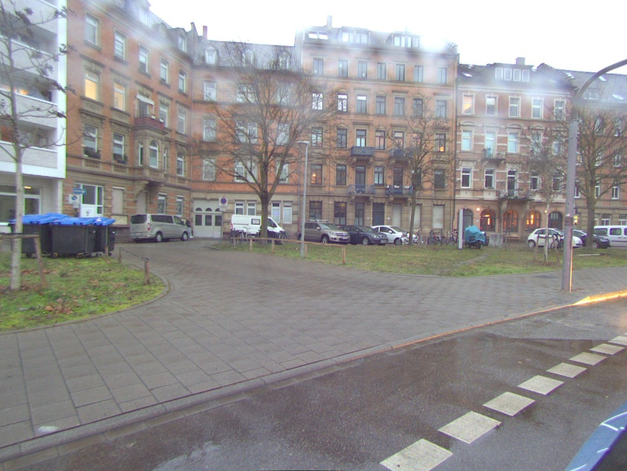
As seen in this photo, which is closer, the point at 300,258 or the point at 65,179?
the point at 300,258

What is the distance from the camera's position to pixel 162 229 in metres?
27.2

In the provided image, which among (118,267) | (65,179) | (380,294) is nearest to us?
(380,294)

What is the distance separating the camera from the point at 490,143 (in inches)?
1620

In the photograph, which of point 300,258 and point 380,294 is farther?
point 300,258

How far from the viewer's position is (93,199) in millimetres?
26424

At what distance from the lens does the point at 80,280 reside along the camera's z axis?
28.3 feet

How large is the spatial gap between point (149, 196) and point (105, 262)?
2026 cm

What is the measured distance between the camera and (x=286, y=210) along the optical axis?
38.1 m

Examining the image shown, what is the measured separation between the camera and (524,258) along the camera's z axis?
18784mm

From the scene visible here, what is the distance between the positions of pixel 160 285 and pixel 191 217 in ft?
95.8

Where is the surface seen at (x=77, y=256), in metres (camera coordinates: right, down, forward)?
(-8.67, 0.76, 13.99)

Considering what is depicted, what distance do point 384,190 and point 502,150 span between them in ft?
43.2

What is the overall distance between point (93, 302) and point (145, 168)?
24847 mm

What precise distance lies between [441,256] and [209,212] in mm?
24567

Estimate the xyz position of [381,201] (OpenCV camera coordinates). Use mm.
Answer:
(6850, -3271, 39458)

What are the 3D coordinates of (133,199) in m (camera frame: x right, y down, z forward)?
(-13.90, -2.68, 29.63)

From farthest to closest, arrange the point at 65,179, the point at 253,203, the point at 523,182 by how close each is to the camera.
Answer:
the point at 523,182 → the point at 253,203 → the point at 65,179

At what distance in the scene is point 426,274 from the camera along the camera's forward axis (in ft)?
37.5

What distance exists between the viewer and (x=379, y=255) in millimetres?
18124

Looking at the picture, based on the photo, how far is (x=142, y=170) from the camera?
29.5m

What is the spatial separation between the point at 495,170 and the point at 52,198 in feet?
130
